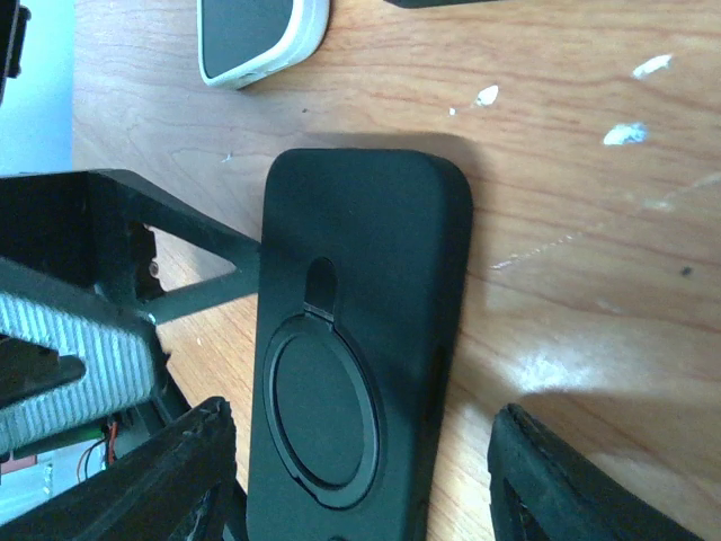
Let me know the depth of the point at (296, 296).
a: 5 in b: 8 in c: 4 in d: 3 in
a
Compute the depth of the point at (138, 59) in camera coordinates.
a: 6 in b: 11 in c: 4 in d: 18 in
b
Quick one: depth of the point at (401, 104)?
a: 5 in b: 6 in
a
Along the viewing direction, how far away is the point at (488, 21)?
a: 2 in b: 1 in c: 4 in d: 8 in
c
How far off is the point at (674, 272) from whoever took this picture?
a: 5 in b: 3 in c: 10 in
b
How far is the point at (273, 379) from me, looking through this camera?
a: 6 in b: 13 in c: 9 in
a
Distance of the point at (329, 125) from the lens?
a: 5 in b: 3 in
a
